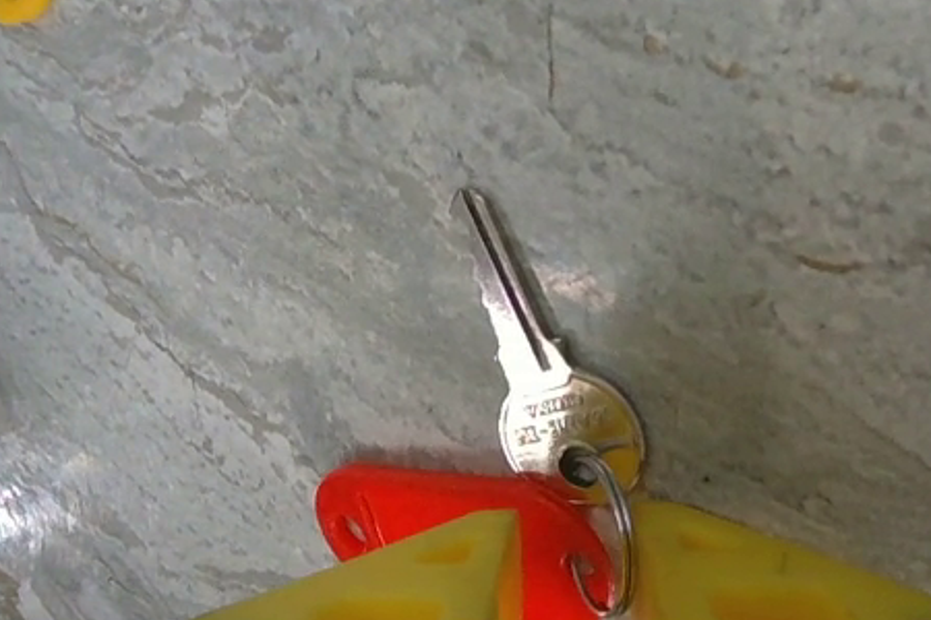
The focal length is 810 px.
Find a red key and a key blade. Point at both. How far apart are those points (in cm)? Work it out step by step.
Red key: pixel (373, 507), depth: about 11.1 cm
Key blade: pixel (530, 360), depth: about 9.4 cm
Gap in the image plane: about 3.2 cm
Depth gap = 11.1 - 9.4 = 1.7 cm
Total distance = sqrt(gap in the image plane^2 + depth gap^2) = sqrt(3.2^2 + 1.7^2) = 3.6 cm
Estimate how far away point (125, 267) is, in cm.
12.9
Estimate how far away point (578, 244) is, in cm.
8.8
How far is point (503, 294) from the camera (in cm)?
9.4
